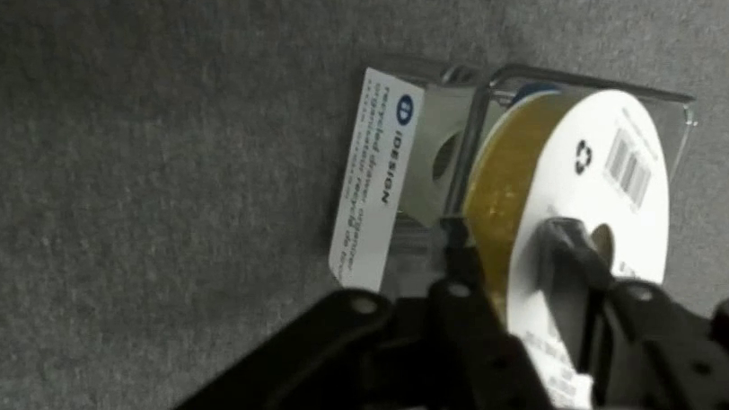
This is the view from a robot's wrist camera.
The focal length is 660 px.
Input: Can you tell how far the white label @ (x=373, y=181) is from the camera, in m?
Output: About 0.232m from the camera.
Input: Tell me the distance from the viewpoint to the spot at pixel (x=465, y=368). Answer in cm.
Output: It's about 9.6cm away.
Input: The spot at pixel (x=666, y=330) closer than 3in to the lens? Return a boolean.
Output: false
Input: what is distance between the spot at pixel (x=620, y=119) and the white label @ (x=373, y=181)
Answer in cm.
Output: 8.7cm or so.
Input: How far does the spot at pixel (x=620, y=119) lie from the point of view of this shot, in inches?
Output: Somewhere near 7.2in.
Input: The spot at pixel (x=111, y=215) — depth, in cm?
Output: The depth is 20.9cm.
